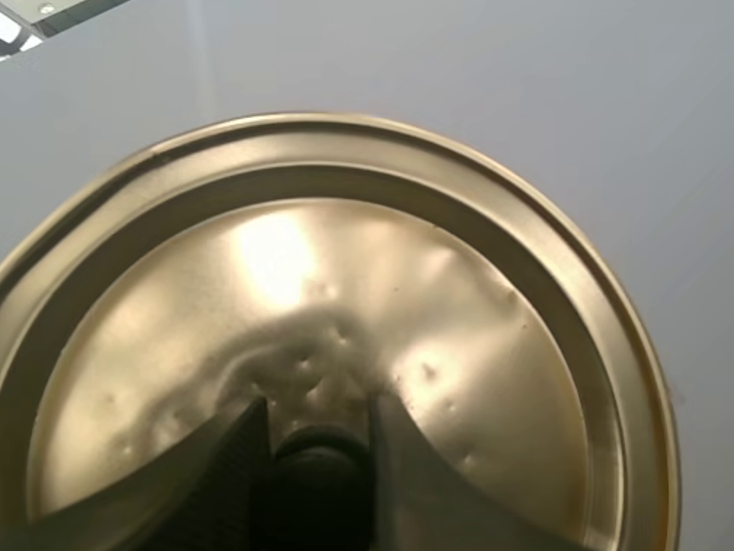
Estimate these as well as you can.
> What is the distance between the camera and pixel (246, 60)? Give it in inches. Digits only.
14.4
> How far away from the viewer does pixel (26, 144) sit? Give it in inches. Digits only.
14.7
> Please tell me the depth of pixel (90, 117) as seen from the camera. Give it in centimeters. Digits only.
36.6
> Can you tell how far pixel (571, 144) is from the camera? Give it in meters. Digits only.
0.360
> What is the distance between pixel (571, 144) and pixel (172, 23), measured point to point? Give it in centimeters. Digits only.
26.6
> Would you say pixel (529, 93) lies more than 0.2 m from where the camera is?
yes
